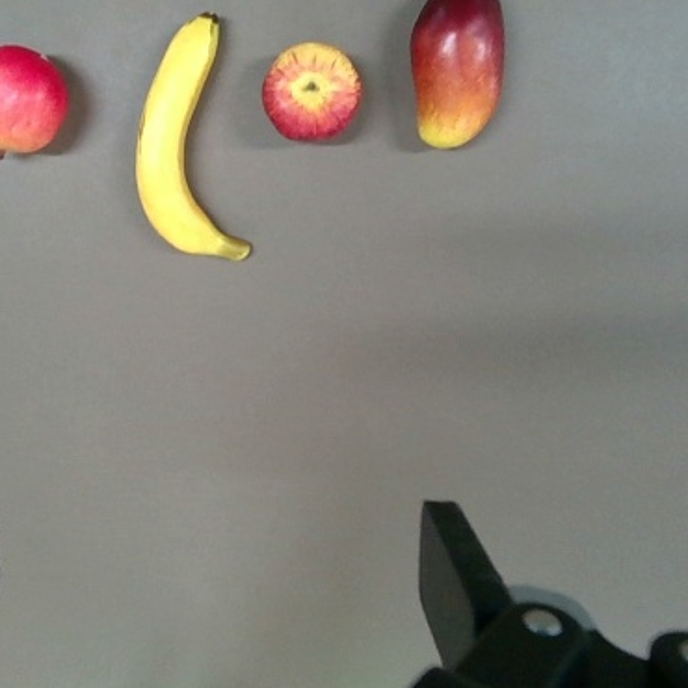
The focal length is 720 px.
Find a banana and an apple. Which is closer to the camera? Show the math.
Banana: pixel (175, 212), depth ≈ 56.4 cm
Apple: pixel (311, 82), depth ≈ 51.1 cm
Compare the depths: 51.1 < 56.4
Answer: apple
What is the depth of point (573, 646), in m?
0.10
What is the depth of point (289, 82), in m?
0.51
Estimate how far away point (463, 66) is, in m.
0.51
